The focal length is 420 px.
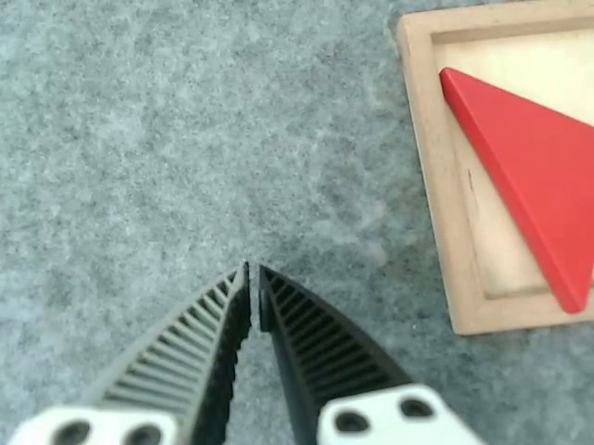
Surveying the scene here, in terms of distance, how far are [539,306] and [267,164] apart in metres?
0.10

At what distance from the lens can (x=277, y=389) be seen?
0.13 meters

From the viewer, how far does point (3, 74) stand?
0.16 metres

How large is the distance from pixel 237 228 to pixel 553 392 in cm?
11.1

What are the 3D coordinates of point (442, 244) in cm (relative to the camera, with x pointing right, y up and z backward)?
(4.6, -0.6, -13.4)

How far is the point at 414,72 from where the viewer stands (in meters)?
0.14

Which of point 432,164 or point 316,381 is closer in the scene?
point 316,381

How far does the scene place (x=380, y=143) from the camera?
0.475 ft

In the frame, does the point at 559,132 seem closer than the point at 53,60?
Yes

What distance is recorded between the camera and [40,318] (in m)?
0.14

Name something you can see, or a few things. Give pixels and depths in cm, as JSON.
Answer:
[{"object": "tray", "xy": [445, 232], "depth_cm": 13.1}]

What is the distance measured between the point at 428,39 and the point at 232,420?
140 mm

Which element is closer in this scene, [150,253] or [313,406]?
[313,406]

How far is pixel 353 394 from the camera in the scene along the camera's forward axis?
8.1 centimetres

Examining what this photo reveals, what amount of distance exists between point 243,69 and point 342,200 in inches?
2.40

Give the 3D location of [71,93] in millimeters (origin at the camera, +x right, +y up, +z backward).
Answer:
(-83, 49, -155)

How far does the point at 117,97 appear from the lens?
0.502ft

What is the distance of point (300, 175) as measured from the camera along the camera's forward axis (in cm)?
14.4
